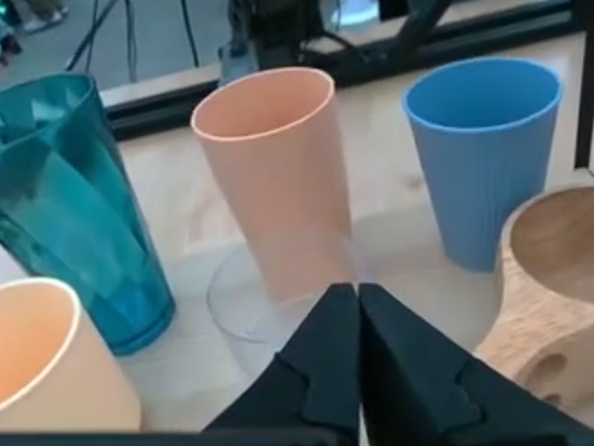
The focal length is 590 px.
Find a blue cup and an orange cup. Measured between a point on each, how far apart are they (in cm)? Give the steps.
Blue cup: at (482, 104), depth ≈ 35.0 cm
Orange cup: at (268, 142), depth ≈ 28.0 cm
Gap across the image ≈ 12.7 cm
Depth gap = 35.0 − 28.0 = 7.0 cm
Straight-line distance = √(gap across the image² + depth gap²) = √(12.7² + 7.0²) = 14.5 cm
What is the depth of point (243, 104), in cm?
34.1
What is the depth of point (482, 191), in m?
0.305
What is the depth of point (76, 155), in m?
0.291
